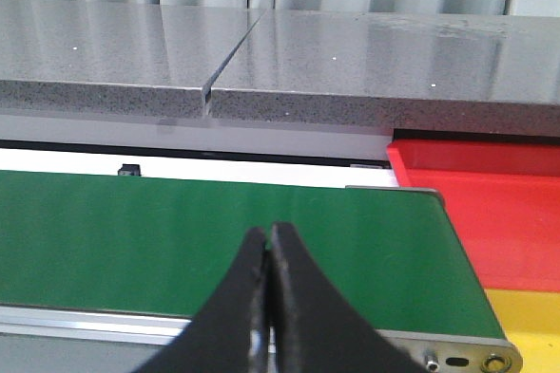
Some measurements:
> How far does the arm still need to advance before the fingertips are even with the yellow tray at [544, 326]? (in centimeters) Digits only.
17.0
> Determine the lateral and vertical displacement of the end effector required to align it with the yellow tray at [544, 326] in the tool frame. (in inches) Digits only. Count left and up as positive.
(-7.6, -6.9)
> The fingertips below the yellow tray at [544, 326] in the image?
no
